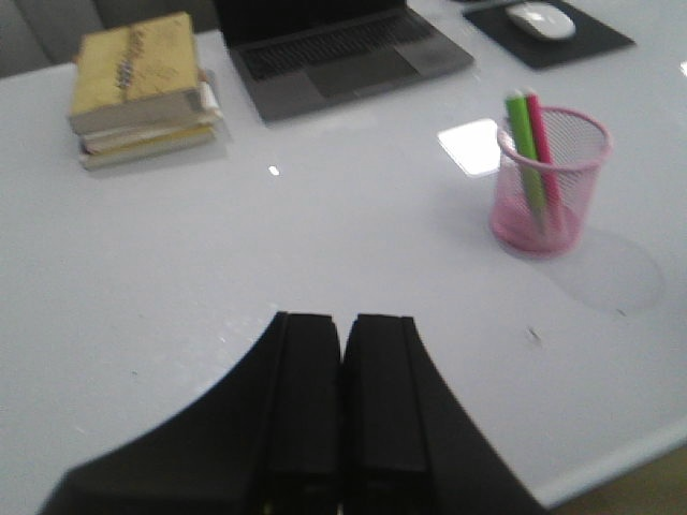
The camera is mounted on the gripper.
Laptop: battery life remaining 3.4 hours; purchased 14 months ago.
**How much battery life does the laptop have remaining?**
3.4 hours

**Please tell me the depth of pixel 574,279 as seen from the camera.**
Roughly 44.3cm from the viewpoint.

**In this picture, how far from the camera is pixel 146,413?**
Estimated at 38.3cm.

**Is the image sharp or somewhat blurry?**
Somewhat blurry

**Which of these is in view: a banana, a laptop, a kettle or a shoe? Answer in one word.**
Laptop

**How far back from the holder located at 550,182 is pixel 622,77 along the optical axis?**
Pixel 622,77 is 25.7cm farther back.

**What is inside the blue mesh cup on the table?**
The mesh cup is pink; it holds pens.

